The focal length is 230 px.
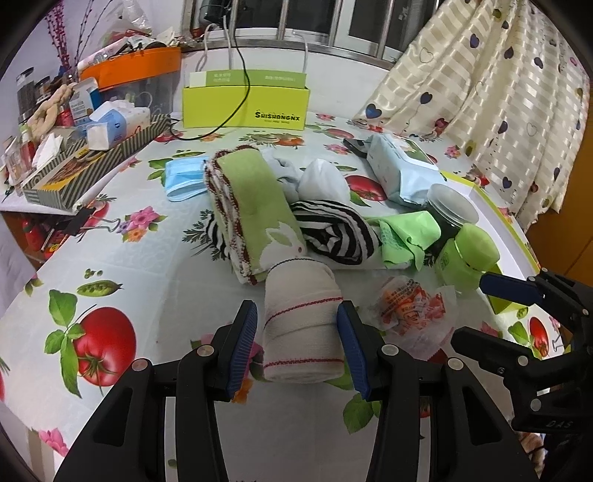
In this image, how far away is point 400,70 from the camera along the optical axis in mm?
437

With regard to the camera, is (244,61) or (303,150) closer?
(303,150)

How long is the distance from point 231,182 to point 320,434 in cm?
18.5

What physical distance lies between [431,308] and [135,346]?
8.66 inches

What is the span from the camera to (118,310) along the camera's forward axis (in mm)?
137

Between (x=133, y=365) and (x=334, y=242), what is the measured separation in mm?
149

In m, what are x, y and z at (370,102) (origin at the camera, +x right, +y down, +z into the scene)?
(0.215, -0.415, 0.526)

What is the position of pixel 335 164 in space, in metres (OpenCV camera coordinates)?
(0.065, -0.136, 0.344)

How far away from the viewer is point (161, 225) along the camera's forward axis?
8.05 inches

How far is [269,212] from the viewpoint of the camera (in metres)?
0.167

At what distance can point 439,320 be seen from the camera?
142 mm

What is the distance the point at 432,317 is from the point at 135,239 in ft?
0.899

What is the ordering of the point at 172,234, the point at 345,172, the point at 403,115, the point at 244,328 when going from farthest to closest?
the point at 403,115 → the point at 345,172 → the point at 172,234 → the point at 244,328

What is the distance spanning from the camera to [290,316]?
115 millimetres

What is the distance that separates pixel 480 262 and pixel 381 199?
165mm

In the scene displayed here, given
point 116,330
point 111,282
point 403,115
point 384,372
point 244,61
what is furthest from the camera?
point 403,115

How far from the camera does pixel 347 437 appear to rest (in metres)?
0.103

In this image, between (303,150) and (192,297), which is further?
(303,150)

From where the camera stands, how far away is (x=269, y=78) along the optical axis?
1.173 feet

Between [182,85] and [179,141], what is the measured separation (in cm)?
33.9

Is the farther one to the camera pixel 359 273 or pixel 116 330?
pixel 359 273

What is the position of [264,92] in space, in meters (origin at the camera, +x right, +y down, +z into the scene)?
(-0.061, -0.314, 0.377)

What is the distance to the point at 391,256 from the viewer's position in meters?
0.174
